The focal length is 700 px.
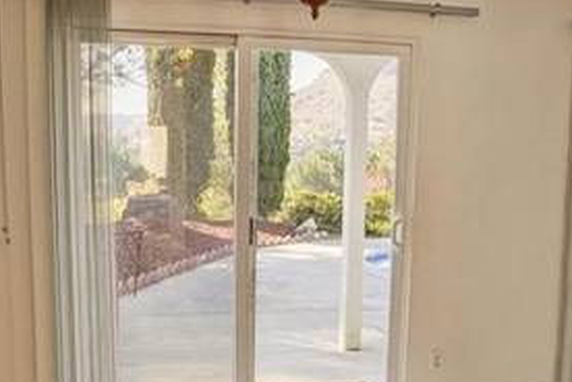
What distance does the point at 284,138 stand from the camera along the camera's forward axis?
3.69 m

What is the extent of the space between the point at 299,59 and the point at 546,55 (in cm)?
135

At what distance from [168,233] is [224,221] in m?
0.29

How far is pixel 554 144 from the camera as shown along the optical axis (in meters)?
3.93

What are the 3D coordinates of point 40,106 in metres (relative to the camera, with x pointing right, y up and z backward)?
(-1.12, 0.37, -3.31)

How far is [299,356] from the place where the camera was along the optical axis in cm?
417

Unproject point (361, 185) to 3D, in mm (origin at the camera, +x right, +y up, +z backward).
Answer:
(427, 19, -3975)

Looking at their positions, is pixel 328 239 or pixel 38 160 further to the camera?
pixel 328 239

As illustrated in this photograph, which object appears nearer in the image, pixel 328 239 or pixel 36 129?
pixel 36 129

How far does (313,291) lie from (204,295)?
0.77 m

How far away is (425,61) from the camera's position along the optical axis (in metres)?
3.74

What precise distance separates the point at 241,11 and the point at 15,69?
3.54 ft

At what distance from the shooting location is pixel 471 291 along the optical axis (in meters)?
3.85

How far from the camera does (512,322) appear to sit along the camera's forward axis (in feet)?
12.8

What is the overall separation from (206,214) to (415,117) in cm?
120

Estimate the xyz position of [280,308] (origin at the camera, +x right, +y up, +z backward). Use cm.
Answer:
(-3, -67, -396)

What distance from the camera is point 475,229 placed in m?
3.84

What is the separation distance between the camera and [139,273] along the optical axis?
11.6 ft

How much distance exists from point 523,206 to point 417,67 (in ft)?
3.21

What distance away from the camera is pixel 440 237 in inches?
149
